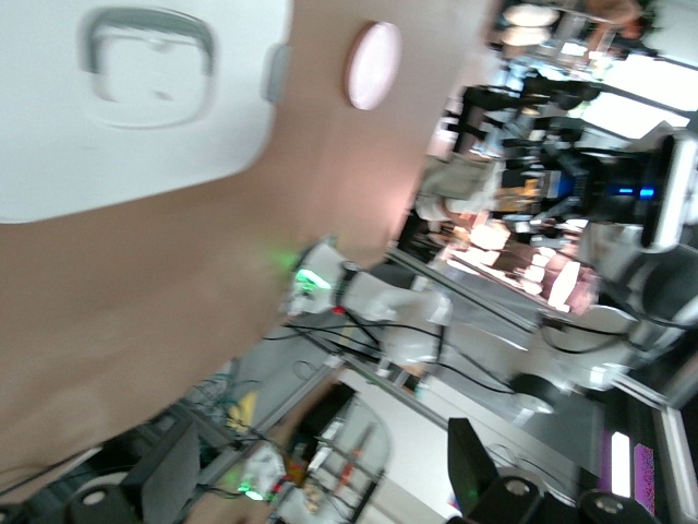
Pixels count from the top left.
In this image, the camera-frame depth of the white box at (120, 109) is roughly thirty-five centimetres.
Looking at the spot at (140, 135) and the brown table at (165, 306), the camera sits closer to the spot at (140, 135).
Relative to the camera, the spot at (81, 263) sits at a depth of fifty-seven centimetres.
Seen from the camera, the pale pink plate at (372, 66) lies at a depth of ninety-four centimetres.
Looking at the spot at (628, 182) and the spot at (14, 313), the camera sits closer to the spot at (628, 182).
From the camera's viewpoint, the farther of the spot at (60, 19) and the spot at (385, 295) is the spot at (385, 295).
